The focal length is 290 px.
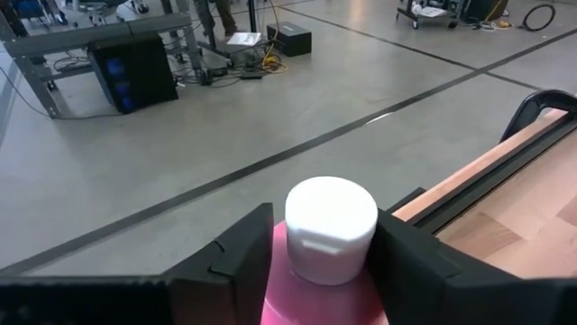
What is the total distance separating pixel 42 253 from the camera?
49.87 inches

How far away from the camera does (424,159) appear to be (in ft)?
5.496

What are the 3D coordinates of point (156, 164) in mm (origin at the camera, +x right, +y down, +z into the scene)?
(-794, -3, 1715)

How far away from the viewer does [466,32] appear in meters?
3.335

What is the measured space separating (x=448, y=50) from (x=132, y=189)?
10.201 feet

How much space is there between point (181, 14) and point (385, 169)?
1.922 meters

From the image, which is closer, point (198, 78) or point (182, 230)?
point (182, 230)

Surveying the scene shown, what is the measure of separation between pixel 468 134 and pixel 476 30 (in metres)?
2.350

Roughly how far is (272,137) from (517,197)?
164.1 centimetres

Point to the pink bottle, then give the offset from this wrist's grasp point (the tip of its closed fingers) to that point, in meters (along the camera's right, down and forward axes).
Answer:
(330, 236), offset (0.000, 0.000, -0.031)

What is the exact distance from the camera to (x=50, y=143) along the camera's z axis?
1.903 meters

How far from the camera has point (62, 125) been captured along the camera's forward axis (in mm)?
2065

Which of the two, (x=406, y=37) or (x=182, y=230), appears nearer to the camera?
(x=182, y=230)

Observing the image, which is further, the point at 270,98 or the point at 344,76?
the point at 344,76

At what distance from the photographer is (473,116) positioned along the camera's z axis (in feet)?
6.600

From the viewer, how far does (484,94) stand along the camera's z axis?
2243 mm

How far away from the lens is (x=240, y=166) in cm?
167.9

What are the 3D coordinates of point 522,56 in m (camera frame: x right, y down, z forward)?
(2.215, -1.040, 2.765)
